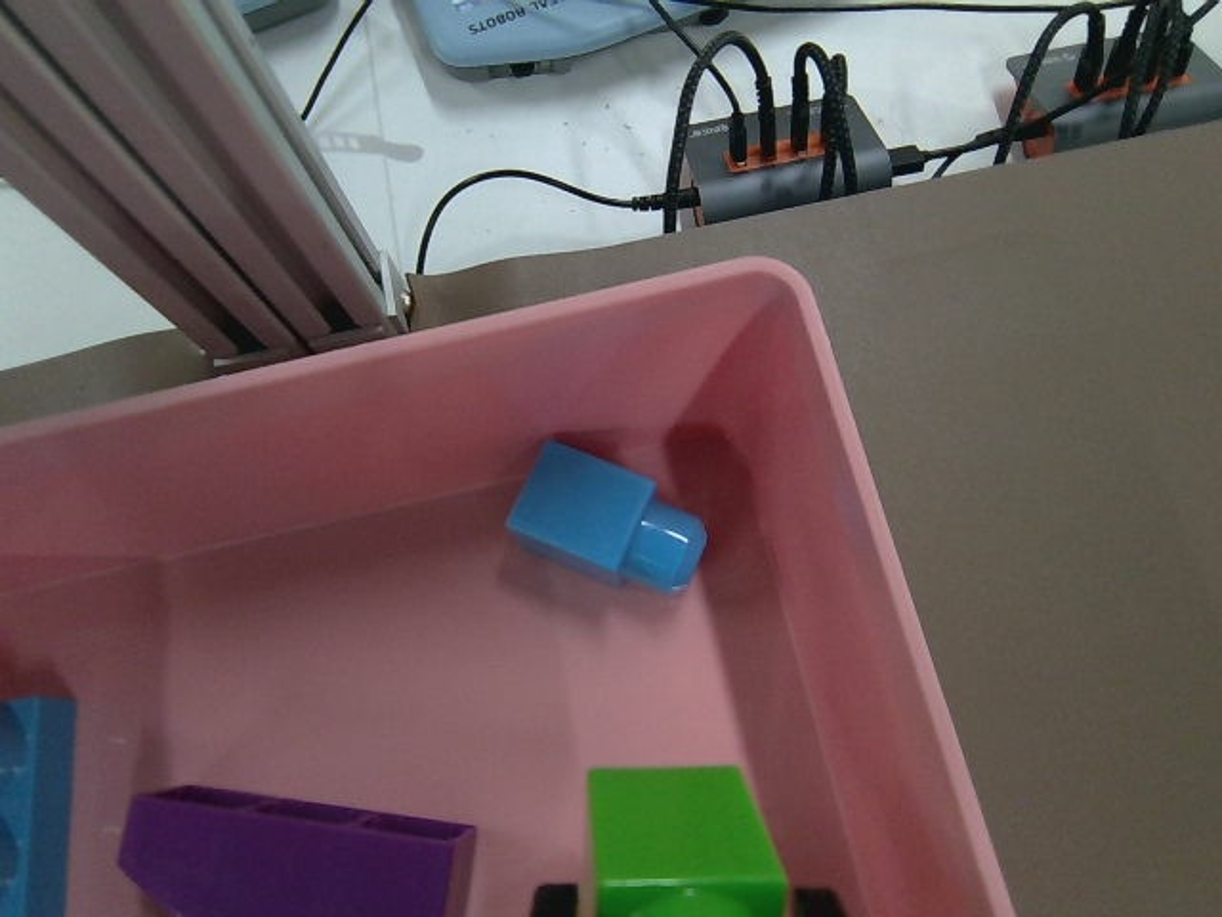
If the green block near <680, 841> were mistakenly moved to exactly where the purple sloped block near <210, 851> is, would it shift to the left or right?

left

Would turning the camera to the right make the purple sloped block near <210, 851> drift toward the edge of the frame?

yes

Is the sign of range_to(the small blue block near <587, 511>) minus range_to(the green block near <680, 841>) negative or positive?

positive

